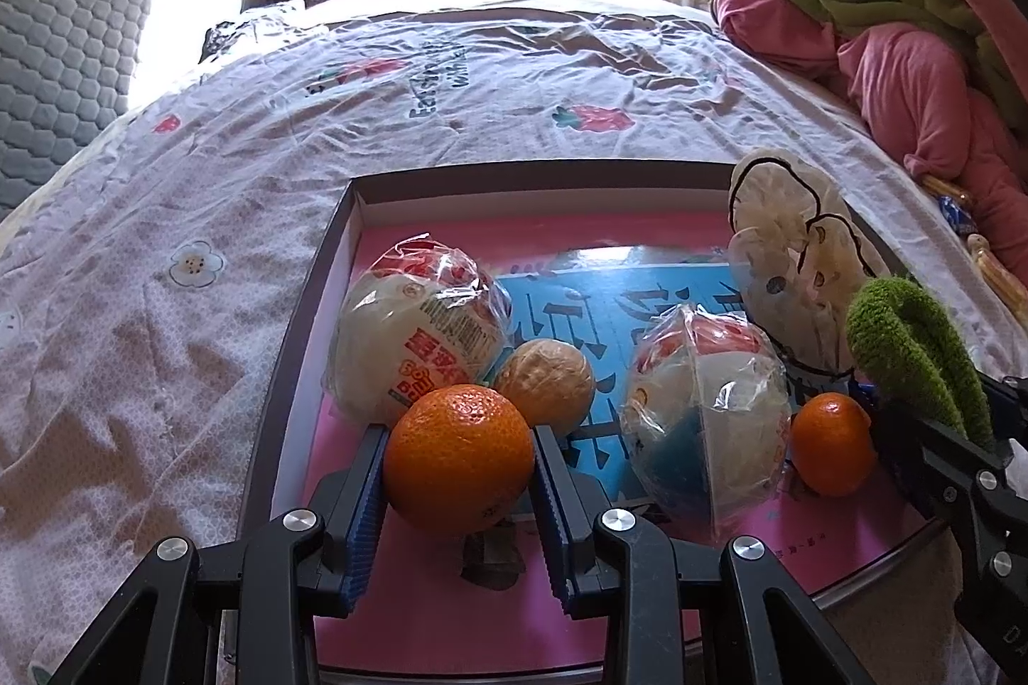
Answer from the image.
depth at the orange located at (460,452): 0.094 meters.
width of the orange located at (460,452) in scene: 0.034 meters.
